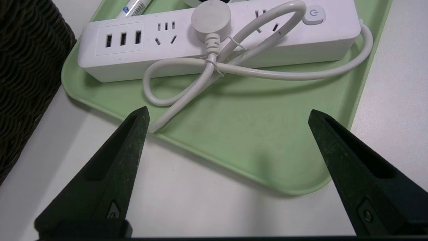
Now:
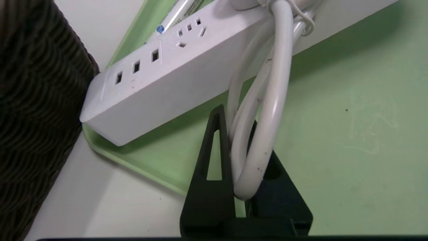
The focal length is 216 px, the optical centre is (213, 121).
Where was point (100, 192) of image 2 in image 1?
[75, 131]
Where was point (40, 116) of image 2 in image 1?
[28, 66]
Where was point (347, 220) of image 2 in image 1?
[244, 142]
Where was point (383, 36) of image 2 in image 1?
hidden
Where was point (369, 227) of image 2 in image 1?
[256, 146]
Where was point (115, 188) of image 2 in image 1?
[88, 127]
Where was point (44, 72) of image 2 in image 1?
[32, 32]
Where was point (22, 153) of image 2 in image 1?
[14, 94]
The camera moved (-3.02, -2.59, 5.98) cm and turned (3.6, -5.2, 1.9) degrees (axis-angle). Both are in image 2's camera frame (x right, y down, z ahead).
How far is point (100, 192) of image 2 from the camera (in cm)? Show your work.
Same point in image 1: (75, 131)
Lens distortion: small
With the camera's turn undone = (75, 131) rotated by (-3.6, 5.2, -1.9) degrees = (101, 148)
Parallax in y = 148 − 192 = -44 px
Pixels from centre = 148 − 121 = 27 px
Depth = (focal length × move down − pixels from centre × move ahead) / parallax = (216 × (-2.59) − 27 × 5.98) / (-44) = (-559.44 − 161.46) / (-44) = -720.9 / (-44) = 16.4 cm
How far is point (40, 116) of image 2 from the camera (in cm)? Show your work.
Same point in image 1: (28, 66)
Lens distortion: small
With the camera's turn undone = (28, 66) rotated by (-3.6, 5.2, -1.9) degrees = (60, 89)
Parallax in y = 89 − 116 = -27 px
Pixels from centre = 89 − 121 = -32 px
Depth = (focal length × move down − pixels from centre × move ahead) / parallax = (216 × (-2.59) − (-32) × 5.98) / (-27) = (-559.44 − (-191.36)) / (-27) = -368.08 / (-27) = 13.6 cm
